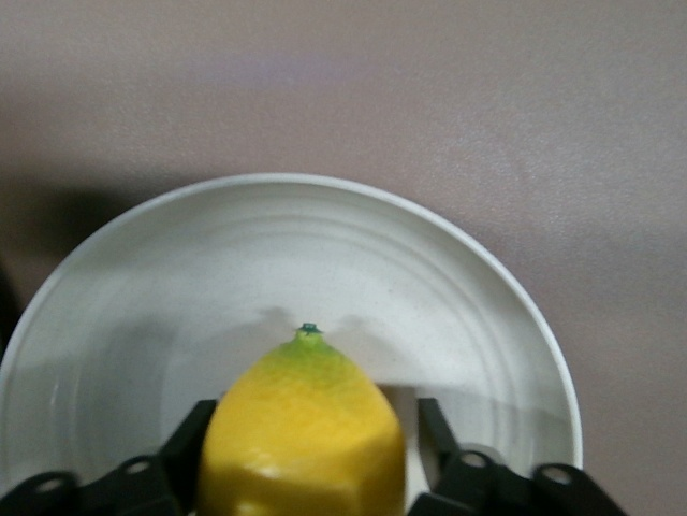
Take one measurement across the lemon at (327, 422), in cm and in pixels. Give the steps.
Actual size ≈ 5.7 cm
Edge pixels: (209, 422), (398, 422)
Apparent size = 398 - 209 = 189 px
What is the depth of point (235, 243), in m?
0.143
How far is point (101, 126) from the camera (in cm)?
14.6
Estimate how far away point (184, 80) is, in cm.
14.3
